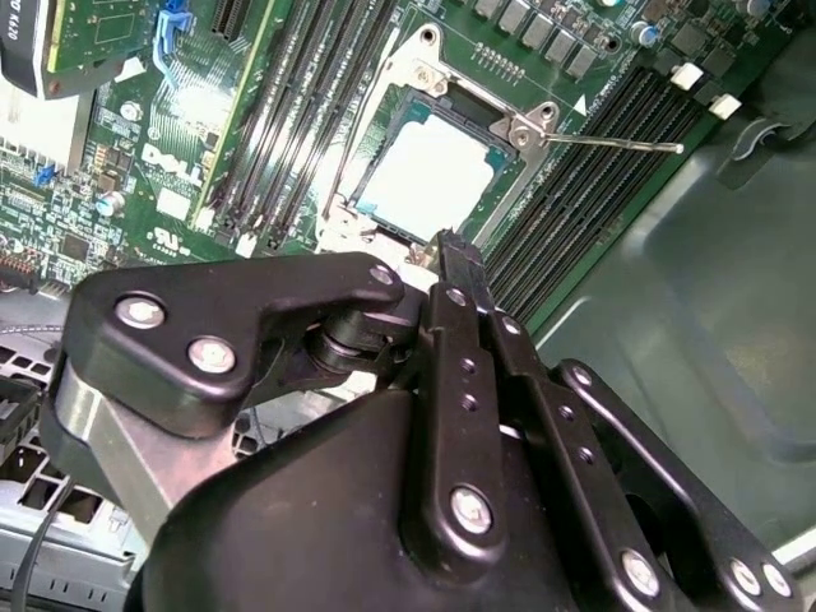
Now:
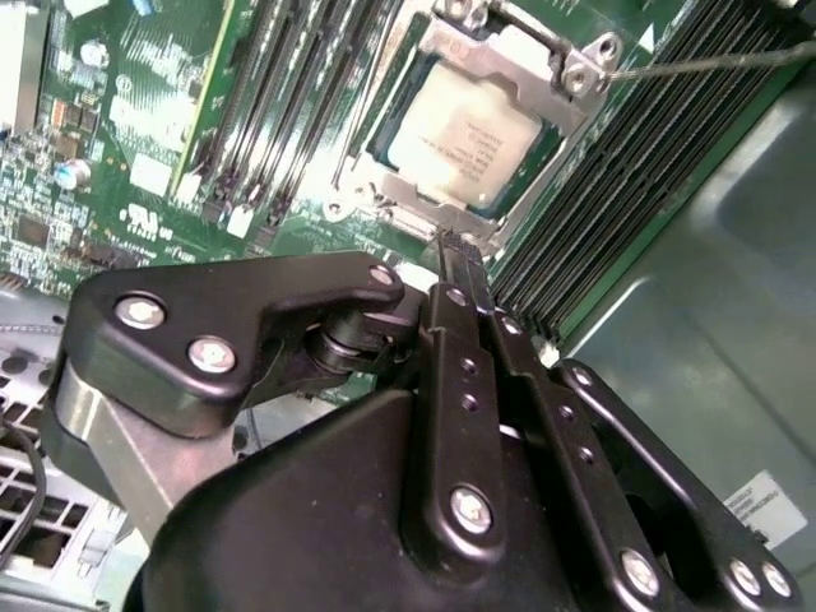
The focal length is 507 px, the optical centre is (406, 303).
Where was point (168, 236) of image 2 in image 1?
[187, 253]
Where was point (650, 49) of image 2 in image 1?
[583, 113]
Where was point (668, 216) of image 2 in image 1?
[605, 246]
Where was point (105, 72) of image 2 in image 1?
[139, 124]
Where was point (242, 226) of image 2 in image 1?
[248, 249]
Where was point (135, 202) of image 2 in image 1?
[160, 226]
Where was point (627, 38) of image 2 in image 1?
[564, 105]
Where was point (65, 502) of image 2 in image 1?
hidden
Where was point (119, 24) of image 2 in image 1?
[151, 88]
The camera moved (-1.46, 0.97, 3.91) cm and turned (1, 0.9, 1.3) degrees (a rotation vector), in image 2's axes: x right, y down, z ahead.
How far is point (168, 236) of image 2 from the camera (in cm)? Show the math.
Same point in image 1: (187, 253)
Lens distortion: small
Without the rotation = (187, 253) rotated by (-1, -0.9, -1.3) degrees = (177, 267)
Parallax in y = 267 - 236 = 31 px
Pixels from centre = 267 - 303 = -36 px
Depth = (focal length * move down - pixels from centre * move ahead) / parallax = (507 * 0.97 - (-36) * 3.91) / 31 = (491.79 - (-140.76)) / 31 = 632.55 / 31 = 20.4 cm
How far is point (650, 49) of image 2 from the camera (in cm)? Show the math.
Same point in image 1: (583, 113)
Lens distortion: small
Without the rotation = (583, 113) rotated by (-1, -0.9, -1.3) degrees = (569, 120)
Parallax in x = 569 - 650 = -81 px
Pixels from centre = 569 - 406 = 163 px
Depth = (focal length * move right - pixels from centre * move ahead) / parallax = (507 * (-1.46) - 163 * 3.91) / (-81) = (-740.22 - 637.33) / (-81) = -1377.55 / (-81) = 17.0 cm
